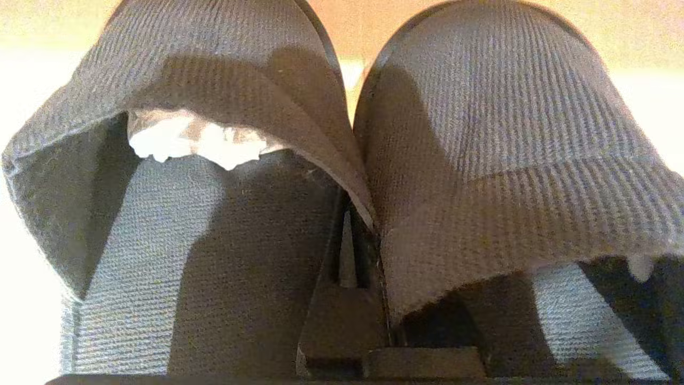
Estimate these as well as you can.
The depth of the spot at pixel x=585, y=22 is 26.5 centimetres.
The distance from the camera to the spot at pixel x=41, y=91 comes out to 23.5 centimetres.
Straight-line distance, the spot at pixel x=585, y=22 to the spot at pixel x=41, y=91: 40.4 centimetres.
The depth of the spot at pixel x=78, y=44 is 23.7 centimetres.
